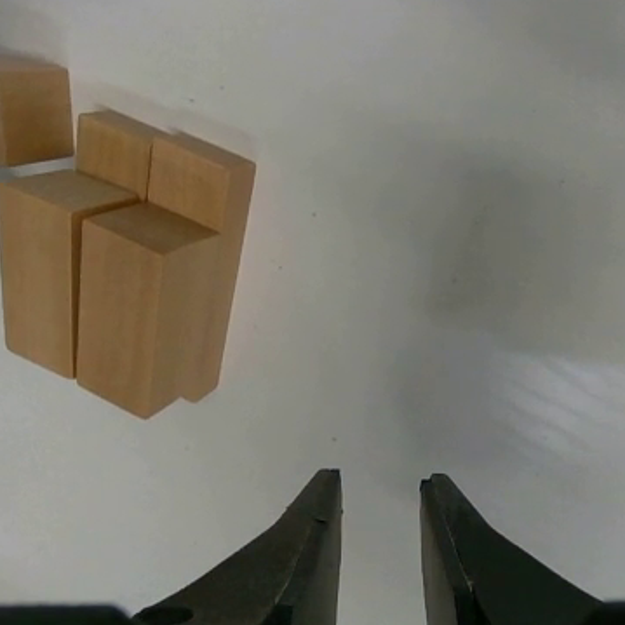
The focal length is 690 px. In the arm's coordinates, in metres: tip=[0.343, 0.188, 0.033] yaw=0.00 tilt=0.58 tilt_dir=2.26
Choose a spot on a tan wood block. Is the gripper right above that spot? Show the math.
Tan wood block: pixel (202, 181)
Going straight down, the gripper lands at: (449, 395)
Error right in the picture ≈ -0.065 m
Error up in the picture ≈ 0.057 m
Picture right, in the arm's axes = (cos(yaw), sin(yaw)) = (cos(0.00), sin(0.00)) = (1.000, 0.000)
Picture up, in the arm's axes = (-sin(yaw), cos(yaw)) = (0.000, 1.000)
Move = error right × picture right + error up × picture up = -0.065 × (1.000, 0.000) + 0.057 × (0.000, 1.000) = (-0.065, 0.057) m
Target = tip + move = (0.343, 0.188) + (-0.065, 0.057) = (0.278, 0.245) m
Length of the move = √((-0.065)² + 0.057²) = 0.086 m
Lined up (within 0.02 m)? 0.086 ≥ 0.02, so no
